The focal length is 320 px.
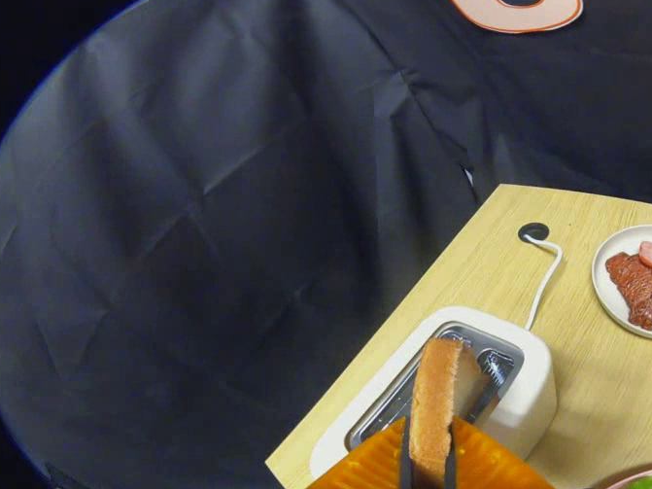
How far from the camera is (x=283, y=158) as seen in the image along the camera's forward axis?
82.2 cm

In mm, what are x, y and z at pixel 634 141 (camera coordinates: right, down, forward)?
(563, -282, 378)

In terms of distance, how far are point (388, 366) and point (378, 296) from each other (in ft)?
2.56

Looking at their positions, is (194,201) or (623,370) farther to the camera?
(194,201)

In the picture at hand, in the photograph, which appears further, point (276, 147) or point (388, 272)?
point (388, 272)

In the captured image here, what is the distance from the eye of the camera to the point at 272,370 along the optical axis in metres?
0.85

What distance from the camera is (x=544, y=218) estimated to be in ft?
1.58

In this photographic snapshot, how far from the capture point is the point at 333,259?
3.050ft

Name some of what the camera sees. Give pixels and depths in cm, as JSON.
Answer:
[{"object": "toaster", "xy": [533, 392], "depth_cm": 15.4}]

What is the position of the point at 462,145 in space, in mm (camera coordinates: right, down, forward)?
(383, -361, 870)

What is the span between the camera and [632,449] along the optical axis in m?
0.13

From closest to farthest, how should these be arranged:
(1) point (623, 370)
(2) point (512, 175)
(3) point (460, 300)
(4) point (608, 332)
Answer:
(1) point (623, 370)
(4) point (608, 332)
(3) point (460, 300)
(2) point (512, 175)

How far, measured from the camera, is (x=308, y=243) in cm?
88.7

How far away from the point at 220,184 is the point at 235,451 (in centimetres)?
86.1

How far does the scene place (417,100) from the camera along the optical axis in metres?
0.85

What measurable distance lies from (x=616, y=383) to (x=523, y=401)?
19.5 cm

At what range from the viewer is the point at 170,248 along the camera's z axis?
71.8 cm

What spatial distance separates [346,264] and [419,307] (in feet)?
1.50
